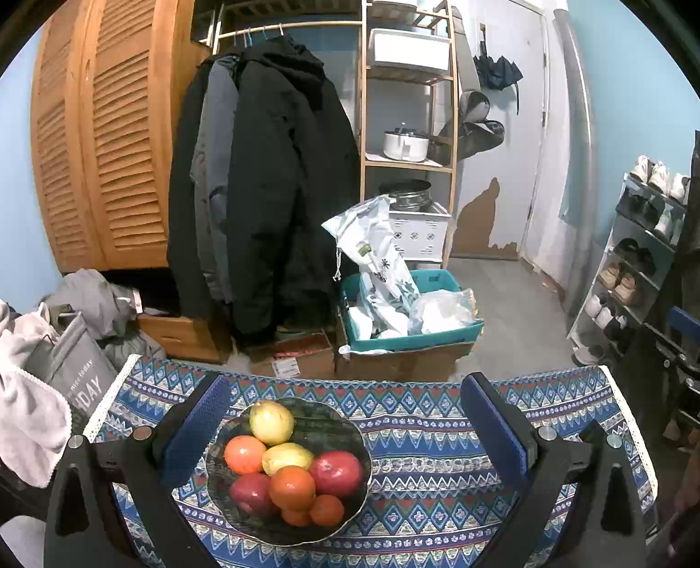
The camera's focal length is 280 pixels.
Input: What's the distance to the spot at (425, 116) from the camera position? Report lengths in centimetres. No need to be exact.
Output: Depth: 94 centimetres.
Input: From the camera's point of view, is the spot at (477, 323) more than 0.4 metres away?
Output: Yes
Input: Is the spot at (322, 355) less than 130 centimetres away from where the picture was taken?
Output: Yes
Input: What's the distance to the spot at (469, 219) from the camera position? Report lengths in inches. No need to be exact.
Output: Approximately 66 inches.
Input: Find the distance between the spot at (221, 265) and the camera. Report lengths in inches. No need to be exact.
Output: Roughly 24 inches from the viewpoint.
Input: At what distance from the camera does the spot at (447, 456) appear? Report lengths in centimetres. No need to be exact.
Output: Approximately 36 centimetres.
